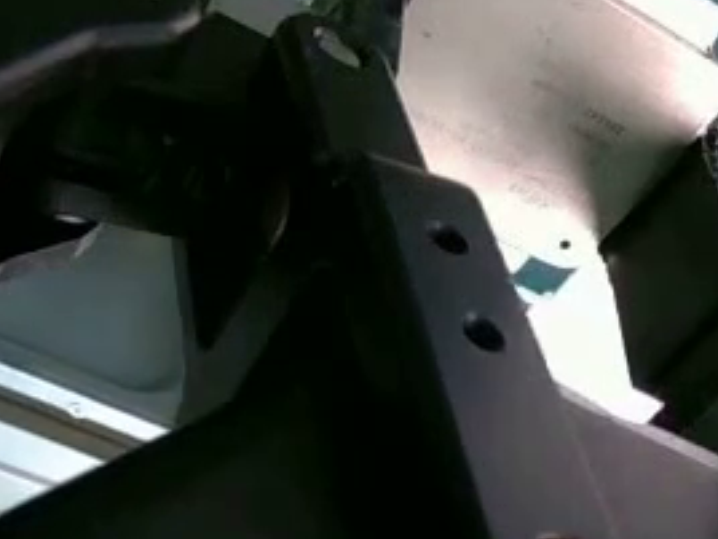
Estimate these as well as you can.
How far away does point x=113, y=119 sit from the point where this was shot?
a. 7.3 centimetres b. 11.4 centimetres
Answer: b
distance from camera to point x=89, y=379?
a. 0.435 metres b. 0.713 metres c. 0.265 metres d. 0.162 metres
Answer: c
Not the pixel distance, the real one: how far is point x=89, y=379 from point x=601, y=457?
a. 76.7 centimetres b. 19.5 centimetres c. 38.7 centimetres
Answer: b
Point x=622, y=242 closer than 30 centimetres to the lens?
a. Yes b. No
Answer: a
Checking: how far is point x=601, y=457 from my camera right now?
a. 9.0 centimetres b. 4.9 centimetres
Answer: a
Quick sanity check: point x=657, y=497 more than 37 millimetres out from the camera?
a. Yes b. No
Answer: a
